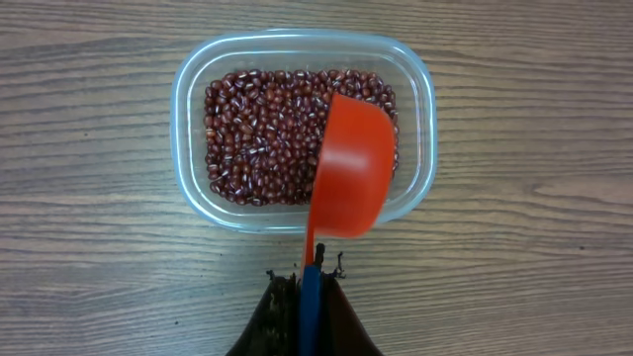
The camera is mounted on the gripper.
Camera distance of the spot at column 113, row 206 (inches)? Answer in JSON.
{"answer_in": 9.5}

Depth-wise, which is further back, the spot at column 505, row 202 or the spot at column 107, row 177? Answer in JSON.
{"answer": "spot at column 505, row 202"}

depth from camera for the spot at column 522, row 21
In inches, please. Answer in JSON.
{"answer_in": 11.5}

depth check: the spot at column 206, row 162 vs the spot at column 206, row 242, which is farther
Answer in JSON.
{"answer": "spot at column 206, row 242"}

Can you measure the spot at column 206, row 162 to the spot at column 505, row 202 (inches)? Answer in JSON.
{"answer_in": 10.3}

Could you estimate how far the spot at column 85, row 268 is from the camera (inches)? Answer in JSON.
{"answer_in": 9.5}

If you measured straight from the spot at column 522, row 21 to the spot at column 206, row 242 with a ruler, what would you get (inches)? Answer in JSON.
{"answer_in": 13.4}

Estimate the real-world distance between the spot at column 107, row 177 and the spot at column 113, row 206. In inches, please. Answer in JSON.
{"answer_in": 0.9}

